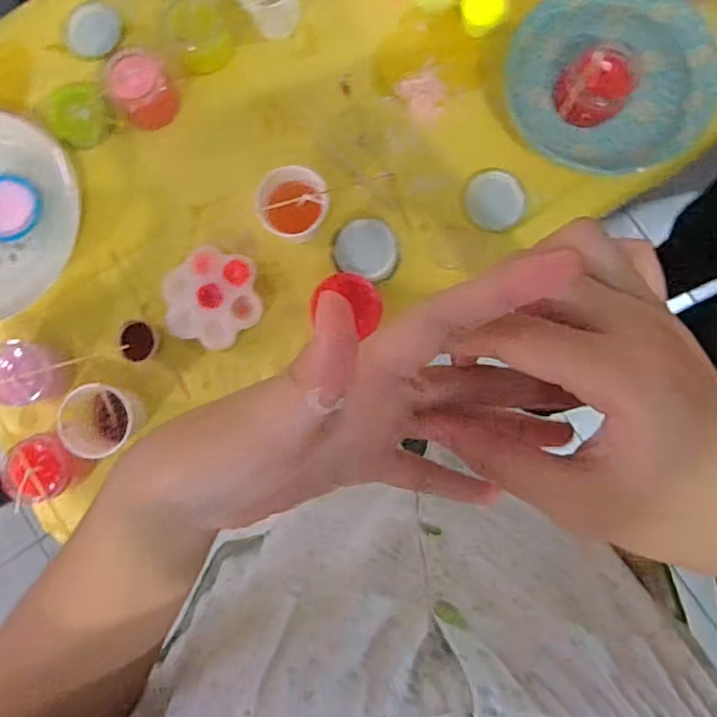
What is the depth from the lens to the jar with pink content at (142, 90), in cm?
65.6
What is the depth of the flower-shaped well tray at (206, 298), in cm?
65.2
